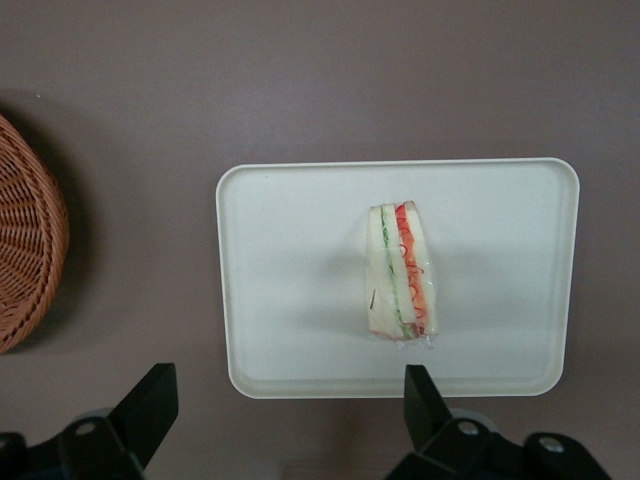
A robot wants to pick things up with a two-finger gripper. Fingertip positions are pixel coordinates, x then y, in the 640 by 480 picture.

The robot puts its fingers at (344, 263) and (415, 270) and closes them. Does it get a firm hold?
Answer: No

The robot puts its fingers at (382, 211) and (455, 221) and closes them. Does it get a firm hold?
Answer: No

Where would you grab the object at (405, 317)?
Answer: [[363, 311], [448, 287]]

